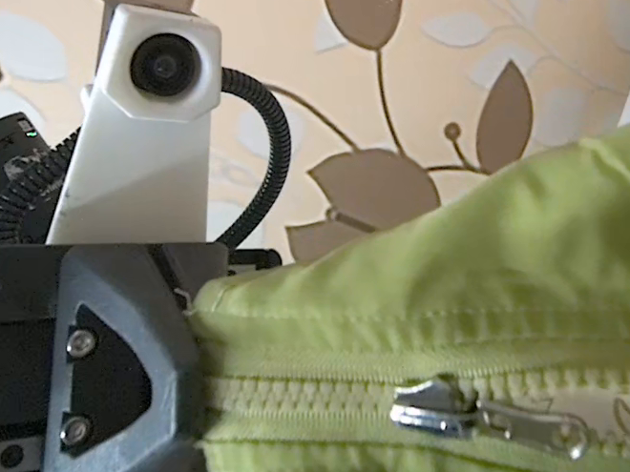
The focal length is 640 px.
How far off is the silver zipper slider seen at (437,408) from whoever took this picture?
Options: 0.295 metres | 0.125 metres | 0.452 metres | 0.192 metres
0.125 metres
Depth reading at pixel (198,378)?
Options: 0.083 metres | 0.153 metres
0.153 metres
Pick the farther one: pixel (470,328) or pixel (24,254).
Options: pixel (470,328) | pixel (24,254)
pixel (24,254)
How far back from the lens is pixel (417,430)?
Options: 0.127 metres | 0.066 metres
0.127 metres
